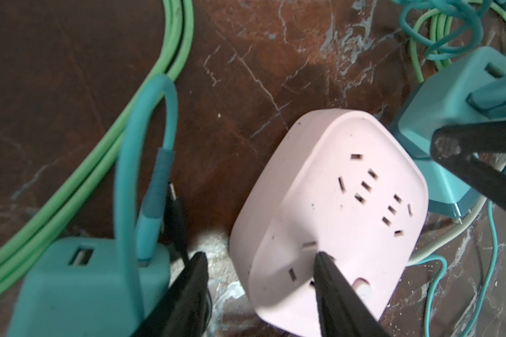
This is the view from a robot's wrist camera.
I need to move sideways to line up with the teal plug, and the move is 9.2 cm to the right.
The forward offset of the pink socket from the gripper's fingertips along the approach axis is 1.1 cm.
Getting the TCP in line with the pink socket takes 3.3 cm to the right and 1.5 cm up.
The along-axis distance from the fingertips to the teal plug works out to 3.8 cm.
Judging by the wrist camera, the tool tip reaches alignment with the teal plug by moving up.
